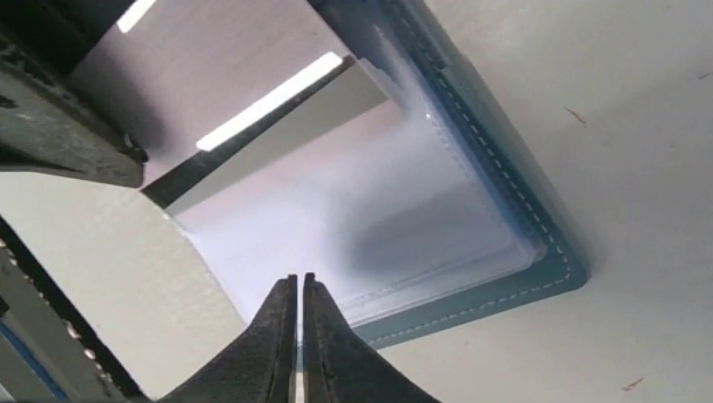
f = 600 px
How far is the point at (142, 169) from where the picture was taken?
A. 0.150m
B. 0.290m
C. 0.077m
A
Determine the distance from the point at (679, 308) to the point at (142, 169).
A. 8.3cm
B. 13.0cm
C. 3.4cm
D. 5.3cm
B
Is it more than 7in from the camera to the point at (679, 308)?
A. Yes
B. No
B
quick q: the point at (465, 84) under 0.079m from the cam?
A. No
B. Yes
A
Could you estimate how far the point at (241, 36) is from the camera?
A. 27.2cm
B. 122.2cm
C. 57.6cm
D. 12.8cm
D
